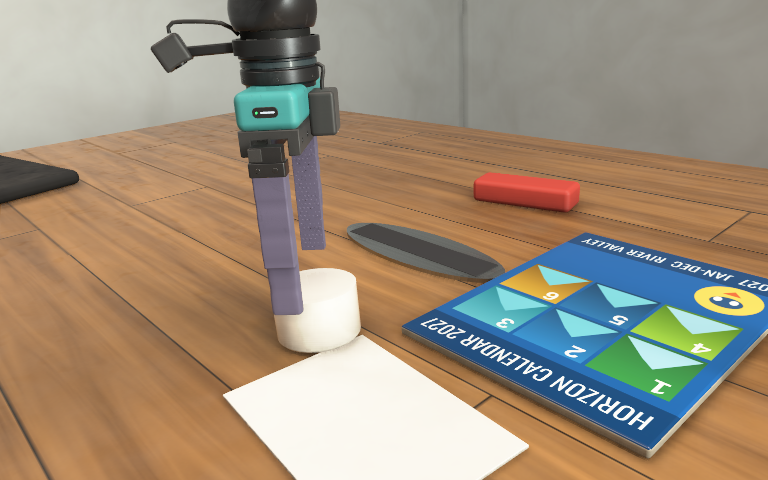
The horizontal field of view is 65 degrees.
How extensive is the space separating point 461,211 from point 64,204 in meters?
0.68

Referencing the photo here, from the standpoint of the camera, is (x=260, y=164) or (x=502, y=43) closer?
(x=260, y=164)

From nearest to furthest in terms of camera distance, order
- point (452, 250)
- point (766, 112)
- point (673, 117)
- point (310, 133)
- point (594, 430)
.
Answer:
point (594, 430) < point (310, 133) < point (452, 250) < point (766, 112) < point (673, 117)

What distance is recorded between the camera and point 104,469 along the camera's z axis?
16.41 inches

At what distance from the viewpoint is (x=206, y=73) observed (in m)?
2.94

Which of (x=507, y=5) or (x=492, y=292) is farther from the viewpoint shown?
(x=507, y=5)

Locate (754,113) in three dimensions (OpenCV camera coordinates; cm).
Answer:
(181.5, -62.0, 292.6)

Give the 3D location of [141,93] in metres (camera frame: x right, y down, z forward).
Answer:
(-1.118, -0.675, 2.754)

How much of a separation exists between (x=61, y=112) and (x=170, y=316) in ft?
7.65

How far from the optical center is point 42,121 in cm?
251.0

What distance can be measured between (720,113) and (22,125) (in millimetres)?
3259

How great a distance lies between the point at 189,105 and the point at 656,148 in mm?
2510

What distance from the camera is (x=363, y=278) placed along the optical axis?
2.244 ft

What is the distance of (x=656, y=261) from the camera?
65.9 centimetres

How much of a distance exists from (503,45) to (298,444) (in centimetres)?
382.3

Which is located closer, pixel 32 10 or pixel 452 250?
pixel 452 250

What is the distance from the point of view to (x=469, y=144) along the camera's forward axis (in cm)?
128.2

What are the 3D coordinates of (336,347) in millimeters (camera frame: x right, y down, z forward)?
(-43, 97, 539)

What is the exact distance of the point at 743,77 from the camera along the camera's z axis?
2917mm

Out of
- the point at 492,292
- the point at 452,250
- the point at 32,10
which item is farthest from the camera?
the point at 32,10

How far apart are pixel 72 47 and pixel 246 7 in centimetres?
248.0

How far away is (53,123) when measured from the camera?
8.332ft

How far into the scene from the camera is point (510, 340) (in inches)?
20.65
